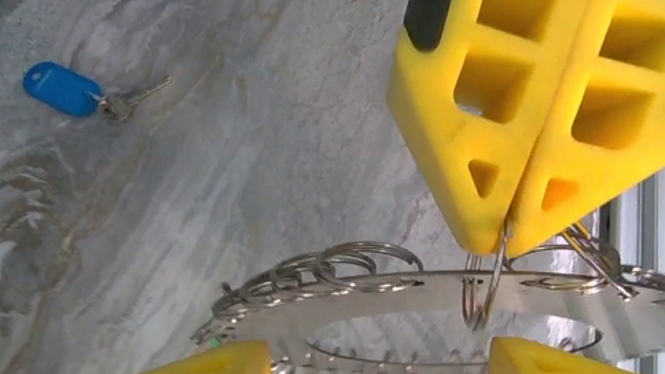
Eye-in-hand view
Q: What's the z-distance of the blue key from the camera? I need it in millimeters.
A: 291
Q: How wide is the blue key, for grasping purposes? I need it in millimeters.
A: 22
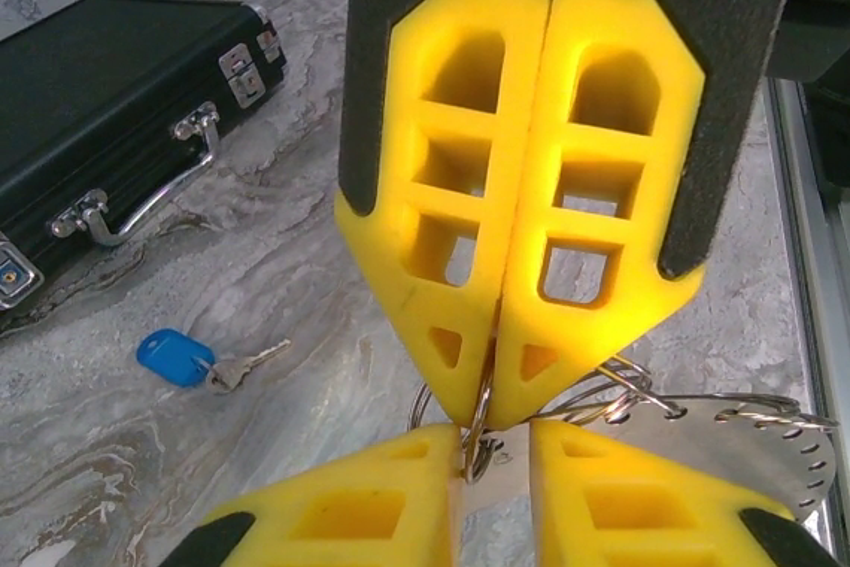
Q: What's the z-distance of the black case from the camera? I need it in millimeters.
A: 370
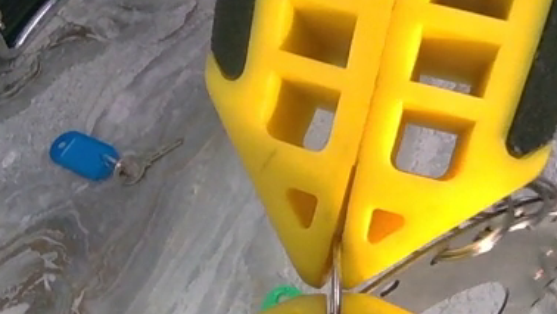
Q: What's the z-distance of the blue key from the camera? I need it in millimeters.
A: 332
